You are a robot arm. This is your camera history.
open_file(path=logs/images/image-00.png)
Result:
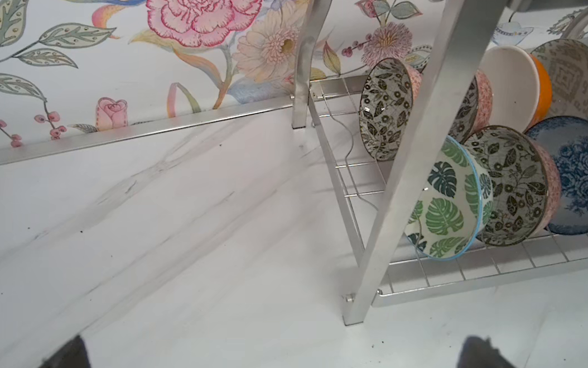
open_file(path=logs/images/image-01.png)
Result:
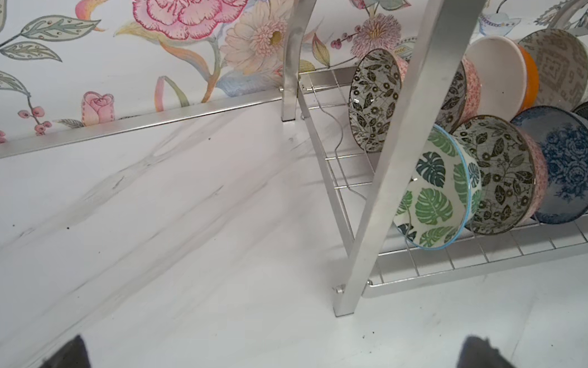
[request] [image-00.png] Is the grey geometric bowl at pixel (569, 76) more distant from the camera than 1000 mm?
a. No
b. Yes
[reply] a.
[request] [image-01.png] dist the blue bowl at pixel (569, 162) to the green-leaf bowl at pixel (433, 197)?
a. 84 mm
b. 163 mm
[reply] b.
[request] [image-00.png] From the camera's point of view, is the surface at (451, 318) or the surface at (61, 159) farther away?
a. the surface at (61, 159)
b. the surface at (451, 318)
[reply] a.
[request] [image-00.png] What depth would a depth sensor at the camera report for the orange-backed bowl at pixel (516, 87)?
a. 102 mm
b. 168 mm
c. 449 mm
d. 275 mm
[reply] c.
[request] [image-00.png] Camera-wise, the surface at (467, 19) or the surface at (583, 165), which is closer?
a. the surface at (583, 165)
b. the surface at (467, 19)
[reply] b.
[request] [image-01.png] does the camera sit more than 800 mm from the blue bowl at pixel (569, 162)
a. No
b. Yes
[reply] a.
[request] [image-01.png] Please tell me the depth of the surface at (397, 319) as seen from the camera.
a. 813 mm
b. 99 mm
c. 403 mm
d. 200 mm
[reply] c.
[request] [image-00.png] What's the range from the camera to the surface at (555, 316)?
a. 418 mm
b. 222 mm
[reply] a.
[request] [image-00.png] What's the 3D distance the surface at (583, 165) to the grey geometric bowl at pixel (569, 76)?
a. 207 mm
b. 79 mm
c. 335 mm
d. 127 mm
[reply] d.
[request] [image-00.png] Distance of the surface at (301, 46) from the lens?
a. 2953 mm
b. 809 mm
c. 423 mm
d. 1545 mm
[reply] c.
